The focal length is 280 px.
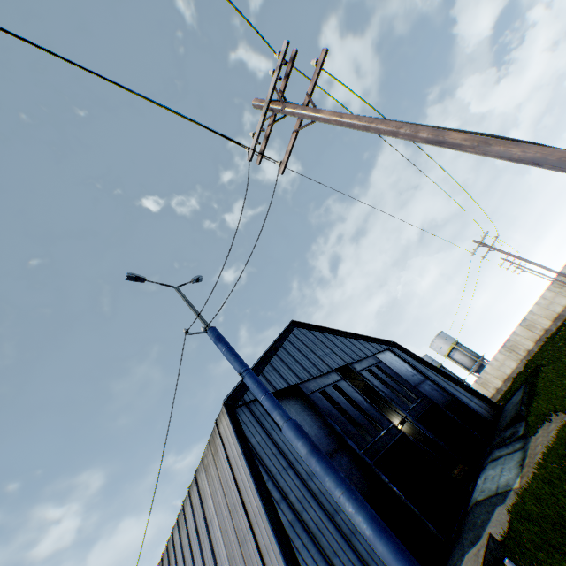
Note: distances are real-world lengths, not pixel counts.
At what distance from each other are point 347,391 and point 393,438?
4.00 meters

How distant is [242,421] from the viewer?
14.9 metres

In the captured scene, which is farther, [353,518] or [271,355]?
[271,355]

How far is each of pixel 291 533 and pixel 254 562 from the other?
203 centimetres

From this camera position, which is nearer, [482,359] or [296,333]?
[296,333]

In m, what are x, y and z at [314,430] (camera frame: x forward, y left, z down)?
(16.83, -1.87, 8.76)

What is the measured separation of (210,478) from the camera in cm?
1520

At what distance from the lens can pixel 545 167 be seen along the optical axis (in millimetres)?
3131

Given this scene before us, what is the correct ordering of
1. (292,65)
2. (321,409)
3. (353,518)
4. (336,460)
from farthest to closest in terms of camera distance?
(321,409) > (336,460) > (292,65) > (353,518)

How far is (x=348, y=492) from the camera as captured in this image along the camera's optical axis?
3891 mm

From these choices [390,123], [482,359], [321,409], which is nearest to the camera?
[390,123]

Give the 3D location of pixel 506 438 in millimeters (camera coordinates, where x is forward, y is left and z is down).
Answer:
(18984, -14980, 10412)

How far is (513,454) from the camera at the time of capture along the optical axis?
16453 mm

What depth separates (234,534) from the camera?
12641 mm

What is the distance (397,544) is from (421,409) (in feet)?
71.0

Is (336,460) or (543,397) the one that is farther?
(543,397)

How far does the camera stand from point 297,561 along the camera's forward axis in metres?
10.2

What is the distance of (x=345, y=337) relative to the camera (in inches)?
1139

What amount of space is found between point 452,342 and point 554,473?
160 feet

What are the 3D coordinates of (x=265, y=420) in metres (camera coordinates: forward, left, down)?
(15.48, 0.94, 7.52)

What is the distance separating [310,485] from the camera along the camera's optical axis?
42.8 feet

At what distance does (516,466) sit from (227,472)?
15.1 metres

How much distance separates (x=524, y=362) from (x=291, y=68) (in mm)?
51832
